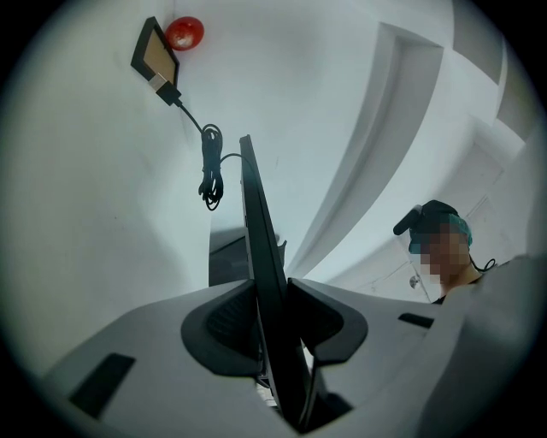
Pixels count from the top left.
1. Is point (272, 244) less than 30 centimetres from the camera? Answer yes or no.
yes
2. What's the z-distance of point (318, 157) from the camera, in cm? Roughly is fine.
about 44 centimetres
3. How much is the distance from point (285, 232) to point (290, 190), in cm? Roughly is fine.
about 30 centimetres
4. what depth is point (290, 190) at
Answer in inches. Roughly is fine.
about 21 inches
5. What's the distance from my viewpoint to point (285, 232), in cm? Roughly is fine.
about 75 centimetres
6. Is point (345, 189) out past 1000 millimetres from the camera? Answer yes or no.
no
